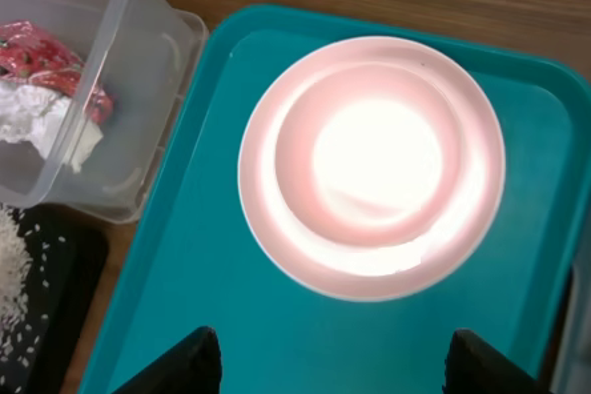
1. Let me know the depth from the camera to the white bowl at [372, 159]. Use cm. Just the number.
32.2
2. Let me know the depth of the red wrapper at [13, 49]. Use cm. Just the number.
37.5
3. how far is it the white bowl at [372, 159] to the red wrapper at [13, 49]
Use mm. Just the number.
329
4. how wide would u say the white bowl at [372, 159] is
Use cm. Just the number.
18.7
